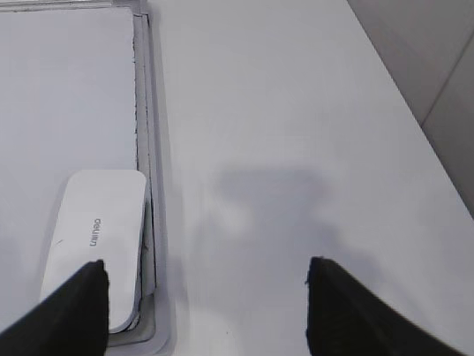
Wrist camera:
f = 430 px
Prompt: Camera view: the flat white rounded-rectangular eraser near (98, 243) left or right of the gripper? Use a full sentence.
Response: To grasp the flat white rounded-rectangular eraser near (98, 243), the jaws have to slide left.

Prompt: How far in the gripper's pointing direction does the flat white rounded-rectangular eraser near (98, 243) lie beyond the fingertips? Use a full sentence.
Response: The forward offset of the flat white rounded-rectangular eraser near (98, 243) from the gripper's fingertips along the tool axis is 7.0 inches.

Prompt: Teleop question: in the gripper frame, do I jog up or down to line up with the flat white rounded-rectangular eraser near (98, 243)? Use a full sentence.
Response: In the gripper frame, the vertical direction toward the flat white rounded-rectangular eraser near (98, 243) is down.

